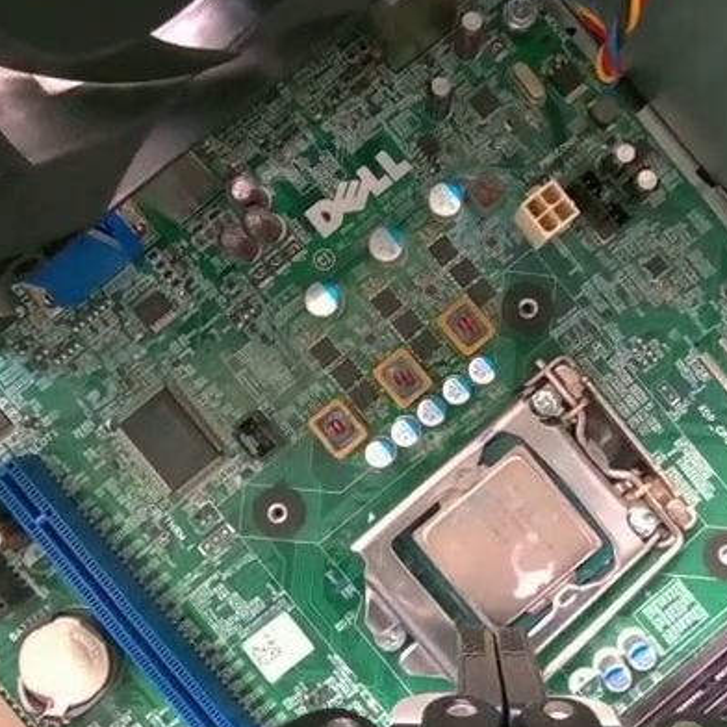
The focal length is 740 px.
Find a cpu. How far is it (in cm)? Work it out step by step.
Pixel: (510, 546)
Edges: (455, 587), (565, 494)
Span in the image = √((565 - 455)² + (587 - 494)²) = 144 px
True span ≈ 3.2 cm
Distance = focal length · true span / span in the image = 740 · 3.2 / 144 = 16.4 cm
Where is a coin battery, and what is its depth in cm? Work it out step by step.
Pixel: (67, 661)
Edges: (22, 703), (101, 633)
Span in the image = √((101 - 22)² + (703 - 633)²) = 106 px
True span ≈ 2.2 cm
Distance = focal length · true span / span in the image = 740 · 2.2 / 106 = 15.4 cm
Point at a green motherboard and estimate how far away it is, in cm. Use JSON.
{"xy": [219, 344], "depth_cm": 16.5}
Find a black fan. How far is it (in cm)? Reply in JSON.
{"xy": [128, 30], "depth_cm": 8.5}
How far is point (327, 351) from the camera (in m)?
0.17
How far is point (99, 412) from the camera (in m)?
0.16
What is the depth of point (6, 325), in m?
0.16
